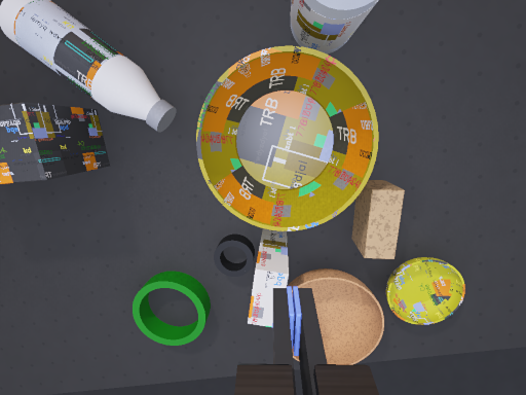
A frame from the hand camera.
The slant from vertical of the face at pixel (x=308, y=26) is 0 deg.
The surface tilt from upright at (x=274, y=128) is 90 deg.
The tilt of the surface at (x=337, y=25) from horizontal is 90 deg.
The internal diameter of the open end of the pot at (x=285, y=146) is 15 centimeters.
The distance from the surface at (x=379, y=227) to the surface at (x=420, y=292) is 13 centimeters.
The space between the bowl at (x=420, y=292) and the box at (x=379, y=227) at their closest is 3 centimeters.
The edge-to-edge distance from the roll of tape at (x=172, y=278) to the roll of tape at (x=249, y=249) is 4 centimeters.
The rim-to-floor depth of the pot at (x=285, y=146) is 7 centimeters.
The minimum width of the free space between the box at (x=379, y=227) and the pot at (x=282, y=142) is 2 centimeters.
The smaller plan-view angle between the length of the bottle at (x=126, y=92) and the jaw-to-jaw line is 37 deg.
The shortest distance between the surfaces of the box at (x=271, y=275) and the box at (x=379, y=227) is 8 centimeters.
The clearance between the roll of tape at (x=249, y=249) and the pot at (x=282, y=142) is 6 centimeters.
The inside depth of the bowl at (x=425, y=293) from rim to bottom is 2 centimeters.
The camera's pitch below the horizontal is 75 deg.
